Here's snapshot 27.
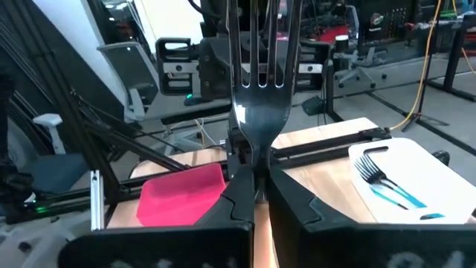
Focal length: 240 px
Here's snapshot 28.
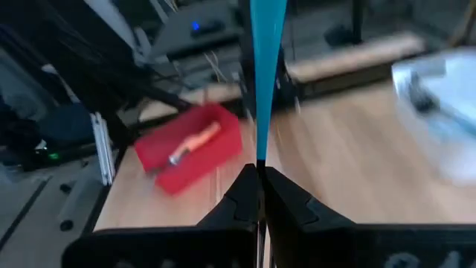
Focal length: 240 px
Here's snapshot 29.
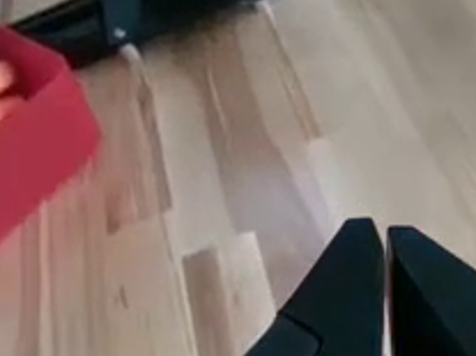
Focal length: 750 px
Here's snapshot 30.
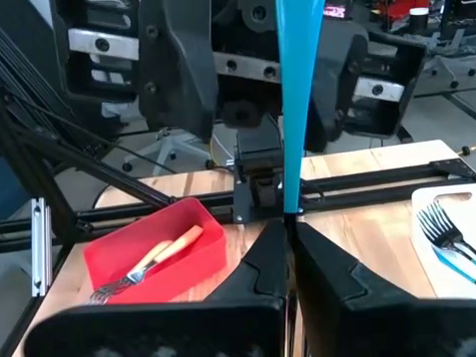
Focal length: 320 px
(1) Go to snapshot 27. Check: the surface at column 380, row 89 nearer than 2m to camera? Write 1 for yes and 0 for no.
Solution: 0
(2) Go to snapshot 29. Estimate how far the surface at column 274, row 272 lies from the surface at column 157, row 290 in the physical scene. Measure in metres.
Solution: about 0.07m
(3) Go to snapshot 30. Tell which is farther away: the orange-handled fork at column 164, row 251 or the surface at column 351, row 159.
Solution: the surface at column 351, row 159
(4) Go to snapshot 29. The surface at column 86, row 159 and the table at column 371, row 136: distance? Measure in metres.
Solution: about 0.20m
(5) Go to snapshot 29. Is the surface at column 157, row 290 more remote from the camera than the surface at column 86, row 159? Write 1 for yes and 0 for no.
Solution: 0
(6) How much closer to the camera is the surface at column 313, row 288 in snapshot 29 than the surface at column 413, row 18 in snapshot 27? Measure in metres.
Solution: 1.92m
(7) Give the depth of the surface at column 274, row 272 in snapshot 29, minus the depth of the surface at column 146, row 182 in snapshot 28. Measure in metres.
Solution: -0.07m
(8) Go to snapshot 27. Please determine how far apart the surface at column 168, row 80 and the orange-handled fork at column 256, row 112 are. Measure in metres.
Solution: about 0.18m
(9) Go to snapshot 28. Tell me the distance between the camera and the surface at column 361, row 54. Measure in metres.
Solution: about 0.62m
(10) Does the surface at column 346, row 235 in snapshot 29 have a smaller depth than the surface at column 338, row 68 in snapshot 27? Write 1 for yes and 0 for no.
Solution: 1
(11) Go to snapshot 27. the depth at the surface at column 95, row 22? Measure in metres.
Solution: about 2.90m
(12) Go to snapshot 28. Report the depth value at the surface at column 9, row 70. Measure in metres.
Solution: about 1.43m
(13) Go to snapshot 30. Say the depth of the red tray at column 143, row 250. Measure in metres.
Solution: about 0.53m
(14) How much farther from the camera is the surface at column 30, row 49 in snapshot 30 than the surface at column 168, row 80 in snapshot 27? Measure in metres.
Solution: 2.21m
